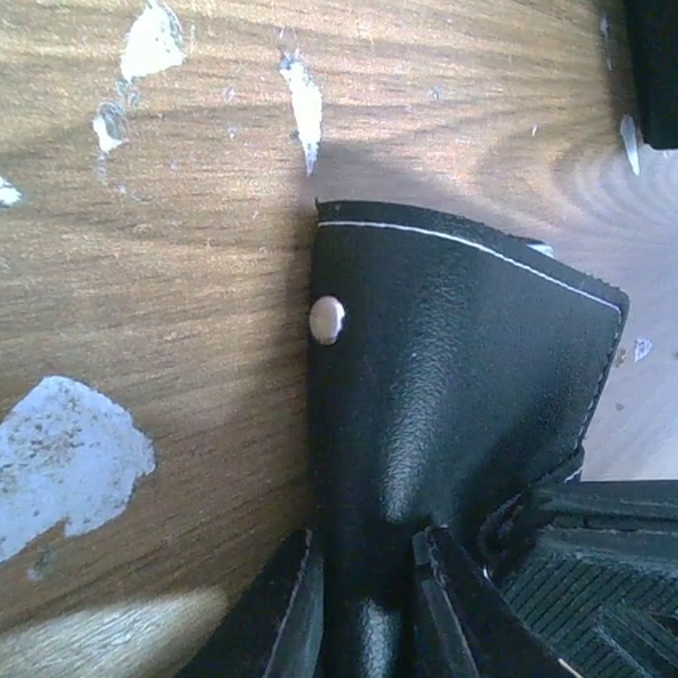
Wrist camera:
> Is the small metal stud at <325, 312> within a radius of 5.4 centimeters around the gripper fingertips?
yes
